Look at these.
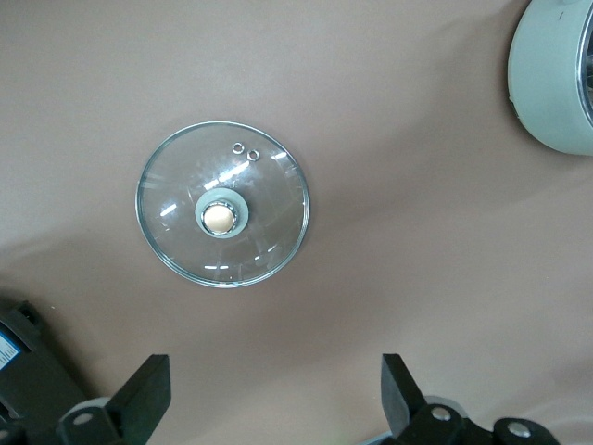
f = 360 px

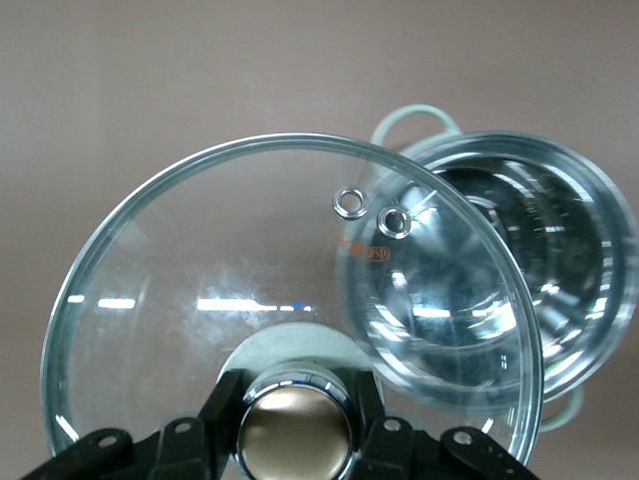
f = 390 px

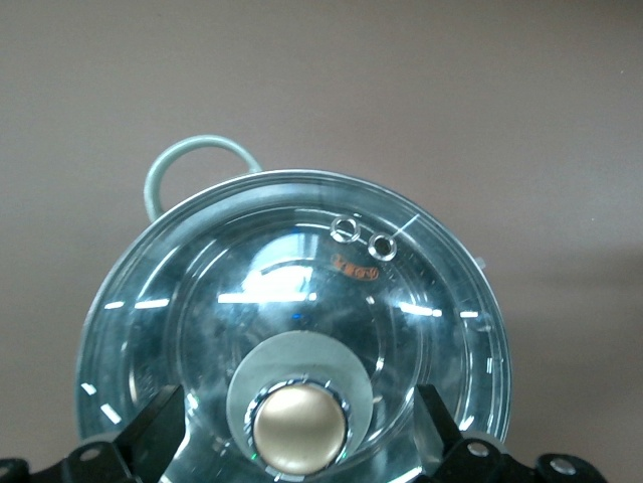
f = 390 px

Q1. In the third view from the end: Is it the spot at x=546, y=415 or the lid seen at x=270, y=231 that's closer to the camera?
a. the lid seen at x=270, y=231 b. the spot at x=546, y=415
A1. a

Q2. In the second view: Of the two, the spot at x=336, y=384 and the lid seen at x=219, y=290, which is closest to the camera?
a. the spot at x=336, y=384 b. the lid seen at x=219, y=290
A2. a

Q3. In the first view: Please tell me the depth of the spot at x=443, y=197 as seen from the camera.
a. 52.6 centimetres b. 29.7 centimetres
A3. a

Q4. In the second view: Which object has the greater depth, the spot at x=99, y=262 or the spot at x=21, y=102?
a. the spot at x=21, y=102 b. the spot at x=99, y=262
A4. a

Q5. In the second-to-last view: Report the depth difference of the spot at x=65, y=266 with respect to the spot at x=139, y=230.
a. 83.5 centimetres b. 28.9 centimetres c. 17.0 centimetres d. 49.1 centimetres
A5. b

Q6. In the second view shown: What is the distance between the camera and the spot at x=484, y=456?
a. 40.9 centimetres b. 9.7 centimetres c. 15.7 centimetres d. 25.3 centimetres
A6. b

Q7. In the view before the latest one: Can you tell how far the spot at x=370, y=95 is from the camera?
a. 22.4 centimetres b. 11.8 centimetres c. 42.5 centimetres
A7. c

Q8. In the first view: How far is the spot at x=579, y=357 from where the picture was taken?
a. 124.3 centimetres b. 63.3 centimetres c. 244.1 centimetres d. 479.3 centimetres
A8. b

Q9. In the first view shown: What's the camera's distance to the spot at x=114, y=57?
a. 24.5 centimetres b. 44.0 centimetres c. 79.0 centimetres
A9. b

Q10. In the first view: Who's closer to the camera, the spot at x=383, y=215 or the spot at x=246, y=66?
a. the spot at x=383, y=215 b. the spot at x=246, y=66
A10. b

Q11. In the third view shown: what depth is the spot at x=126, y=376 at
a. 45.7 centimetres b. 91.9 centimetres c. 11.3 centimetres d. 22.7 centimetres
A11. d

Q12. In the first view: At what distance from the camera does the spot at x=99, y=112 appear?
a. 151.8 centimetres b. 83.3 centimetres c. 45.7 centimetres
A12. c

